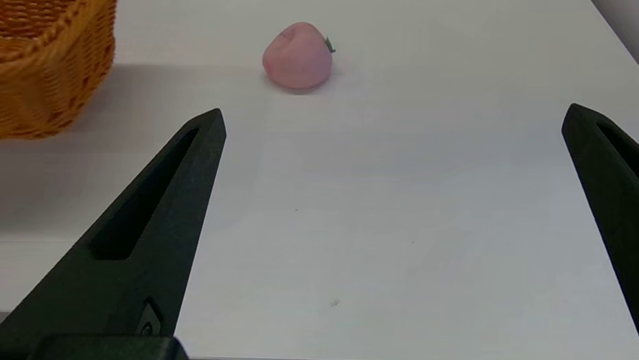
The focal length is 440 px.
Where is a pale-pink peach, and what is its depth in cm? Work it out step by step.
Pixel: (298, 58)
Edge pixels: (276, 83), (323, 36)
Size in pixels = √((323 − 276)² + (83 − 36)²) = 66 px
Physical size ≈ 6.2 cm
Depth = focal length × physical size / size in pixels = 440 × 6.2 / 66 = 41.3 cm
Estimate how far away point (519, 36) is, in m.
0.488
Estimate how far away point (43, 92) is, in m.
0.288
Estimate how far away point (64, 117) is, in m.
0.318
